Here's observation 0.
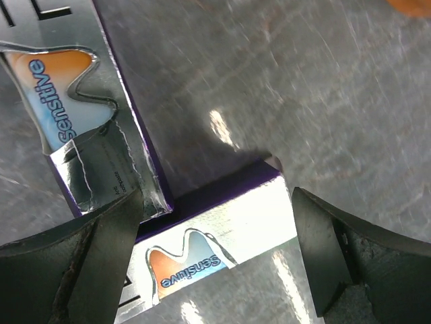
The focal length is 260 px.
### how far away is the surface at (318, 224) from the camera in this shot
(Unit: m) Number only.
0.111

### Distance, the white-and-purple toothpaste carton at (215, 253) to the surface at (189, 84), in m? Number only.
0.112

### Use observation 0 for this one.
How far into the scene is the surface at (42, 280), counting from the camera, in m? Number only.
0.067

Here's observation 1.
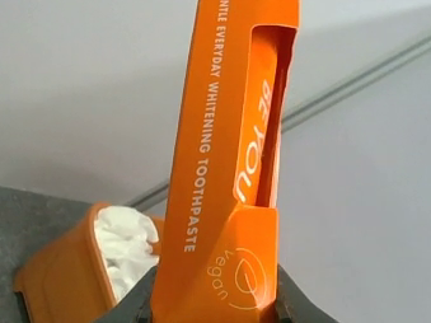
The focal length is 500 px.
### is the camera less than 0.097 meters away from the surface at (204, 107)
No.

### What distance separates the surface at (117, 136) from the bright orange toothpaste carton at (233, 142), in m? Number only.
0.735

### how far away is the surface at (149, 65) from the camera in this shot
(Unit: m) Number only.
0.698

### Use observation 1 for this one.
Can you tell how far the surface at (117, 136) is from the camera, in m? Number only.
0.838

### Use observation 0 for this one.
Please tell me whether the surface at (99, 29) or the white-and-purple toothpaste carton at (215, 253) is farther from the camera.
white-and-purple toothpaste carton at (215, 253)

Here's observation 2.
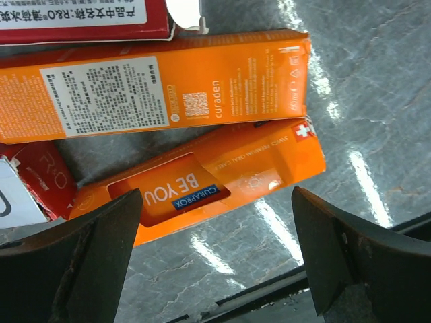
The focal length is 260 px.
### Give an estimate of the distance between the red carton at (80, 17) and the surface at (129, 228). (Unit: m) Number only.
0.094

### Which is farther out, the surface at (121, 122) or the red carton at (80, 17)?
surface at (121, 122)

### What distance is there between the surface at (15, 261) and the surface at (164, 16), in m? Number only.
0.095

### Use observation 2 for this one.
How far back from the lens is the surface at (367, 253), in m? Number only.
0.074

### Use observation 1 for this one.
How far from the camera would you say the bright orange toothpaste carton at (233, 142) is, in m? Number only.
0.124

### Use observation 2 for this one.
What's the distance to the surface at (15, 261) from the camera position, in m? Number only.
0.058

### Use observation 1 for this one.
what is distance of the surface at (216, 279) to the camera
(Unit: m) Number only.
0.108

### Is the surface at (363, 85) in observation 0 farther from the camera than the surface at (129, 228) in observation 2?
Yes.

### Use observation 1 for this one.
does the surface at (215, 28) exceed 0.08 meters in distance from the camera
Yes.

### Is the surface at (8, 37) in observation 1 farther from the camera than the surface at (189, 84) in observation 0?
Yes.

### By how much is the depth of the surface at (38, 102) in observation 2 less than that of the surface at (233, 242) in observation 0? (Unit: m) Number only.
0.044

